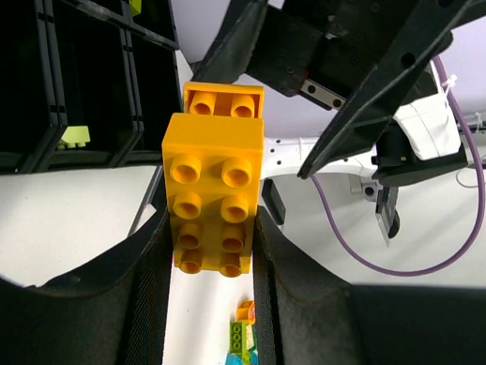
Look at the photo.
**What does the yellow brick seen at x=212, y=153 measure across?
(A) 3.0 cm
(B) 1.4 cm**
A

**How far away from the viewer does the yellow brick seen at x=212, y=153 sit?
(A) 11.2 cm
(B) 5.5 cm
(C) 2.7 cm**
A

